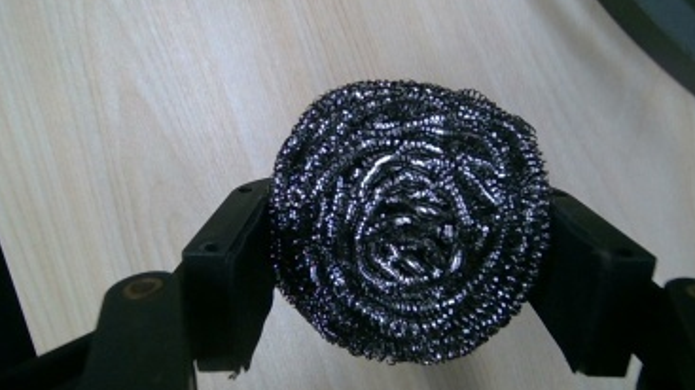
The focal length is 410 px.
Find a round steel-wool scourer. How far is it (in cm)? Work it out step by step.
Position in the image: (409, 194)
Endpoints: (399, 361), (417, 83)
Apparent span = √((417 - 399)² + (361 - 83)²) = 279 px
Physical span ≈ 4.6 cm
Distance = focal length · physical span / apparent span = 410 · 4.6 / 279 = 6.8 cm
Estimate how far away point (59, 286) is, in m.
0.160
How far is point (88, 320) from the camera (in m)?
0.159
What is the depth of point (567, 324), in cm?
7.3
